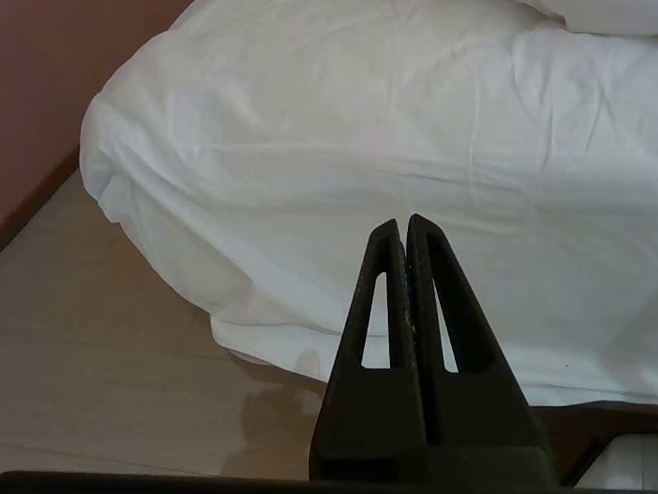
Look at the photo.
pixel <606, 288> depth (centimetres)	35
farther one between pixel <601, 63> and pixel <13, 315>	pixel <13, 315>
range delta pixel <13, 463> minus pixel <394, 97> (centimetres)	46
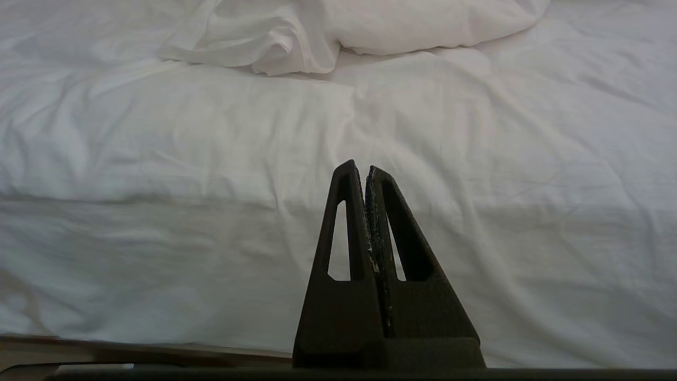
pixel <485, 137> depth (centimetres)	29
farther one between pixel <21, 324> and pixel <335, 71>	pixel <21, 324>
range delta pixel <165, 311> minus pixel <501, 186> (centimetres)	10
